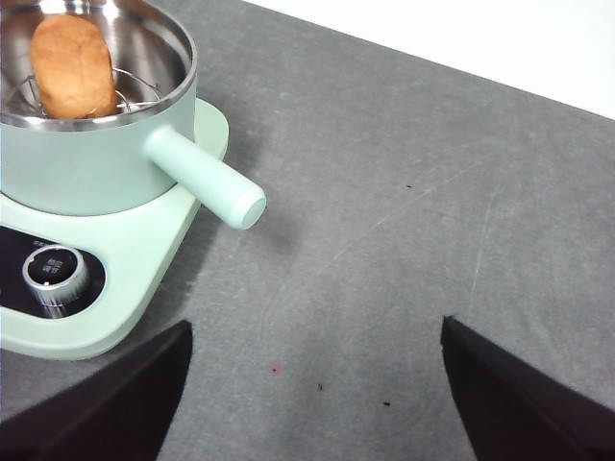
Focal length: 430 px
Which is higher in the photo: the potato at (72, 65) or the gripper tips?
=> the potato at (72, 65)
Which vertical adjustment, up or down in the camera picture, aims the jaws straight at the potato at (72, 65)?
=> up
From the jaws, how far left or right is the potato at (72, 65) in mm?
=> 155 to the left
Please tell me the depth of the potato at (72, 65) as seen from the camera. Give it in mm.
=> 278
